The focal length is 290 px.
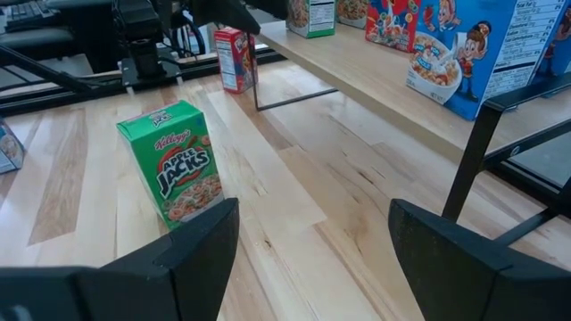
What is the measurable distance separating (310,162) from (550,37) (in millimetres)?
280

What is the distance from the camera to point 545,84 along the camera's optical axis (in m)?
0.17

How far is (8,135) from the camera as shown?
0.43 metres

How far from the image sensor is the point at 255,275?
27.4 centimetres

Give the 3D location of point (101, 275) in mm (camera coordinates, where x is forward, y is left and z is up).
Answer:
(39, 26, -15)

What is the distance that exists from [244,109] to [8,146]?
36.3 cm

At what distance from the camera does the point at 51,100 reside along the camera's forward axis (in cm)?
59.8

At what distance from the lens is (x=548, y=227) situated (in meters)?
0.30

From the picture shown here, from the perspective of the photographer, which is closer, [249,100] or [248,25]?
[248,25]

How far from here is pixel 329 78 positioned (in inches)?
11.11

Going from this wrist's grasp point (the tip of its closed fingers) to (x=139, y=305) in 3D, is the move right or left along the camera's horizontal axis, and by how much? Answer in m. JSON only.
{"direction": "left", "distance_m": 0.036}

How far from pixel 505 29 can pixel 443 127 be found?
63mm

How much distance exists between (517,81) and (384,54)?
0.15m

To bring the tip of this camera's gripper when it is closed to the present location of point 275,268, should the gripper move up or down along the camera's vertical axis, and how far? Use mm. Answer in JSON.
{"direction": "down", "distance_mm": 84}

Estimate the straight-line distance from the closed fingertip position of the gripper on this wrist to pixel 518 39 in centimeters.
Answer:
16.4

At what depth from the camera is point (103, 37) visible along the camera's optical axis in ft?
2.96

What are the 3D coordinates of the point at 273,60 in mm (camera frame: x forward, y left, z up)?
(758, 42, 271)

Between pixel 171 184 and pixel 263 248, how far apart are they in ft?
0.38

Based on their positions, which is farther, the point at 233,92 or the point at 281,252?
the point at 233,92

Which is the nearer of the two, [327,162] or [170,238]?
[170,238]

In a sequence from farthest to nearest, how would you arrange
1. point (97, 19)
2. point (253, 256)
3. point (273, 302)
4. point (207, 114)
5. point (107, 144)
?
1. point (97, 19)
2. point (207, 114)
3. point (107, 144)
4. point (253, 256)
5. point (273, 302)

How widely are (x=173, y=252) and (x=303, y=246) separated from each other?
0.25m

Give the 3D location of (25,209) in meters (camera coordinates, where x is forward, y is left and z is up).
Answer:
(0.358, 0.332, -0.059)

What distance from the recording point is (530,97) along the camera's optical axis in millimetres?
156

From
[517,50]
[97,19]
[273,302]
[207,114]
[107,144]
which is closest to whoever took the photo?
[517,50]

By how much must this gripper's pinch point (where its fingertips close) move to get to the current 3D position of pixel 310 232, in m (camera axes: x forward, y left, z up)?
(0.203, -0.012, -0.057)

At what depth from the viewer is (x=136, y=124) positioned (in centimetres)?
26.5
